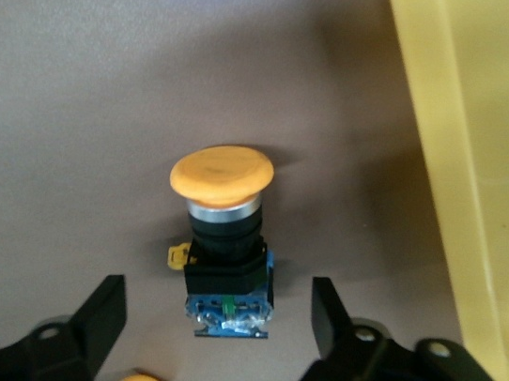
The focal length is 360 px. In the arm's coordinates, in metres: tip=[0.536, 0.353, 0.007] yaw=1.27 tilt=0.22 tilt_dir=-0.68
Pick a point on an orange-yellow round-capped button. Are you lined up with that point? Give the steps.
Orange-yellow round-capped button: at (216, 176)
Going straight down, the gripper lands at: (222, 289)
Gap right in the image: about 0.001 m
Gap up in the image: about 0.058 m
Image right, in the arm's axes = (cos(yaw), sin(yaw)) = (cos(1.27), sin(1.27)) = (0.296, 0.955)
Image up, in the arm's axes = (-sin(yaw), cos(yaw)) = (-0.955, 0.296)
Move = gap right * image right + gap up * image up = 0.001 * (0.296, 0.955) + 0.058 * (-0.955, 0.296) = (-0.055, 0.018) m
Goal = tip + move = (0.536, 0.353) + (-0.055, 0.018) = (0.481, 0.371) m
Distance to move = sqrt((-0.055)^2 + 0.018^2) = 0.058 m
Lined up (within 0.02 m)? 0.058 >= 0.02, so no
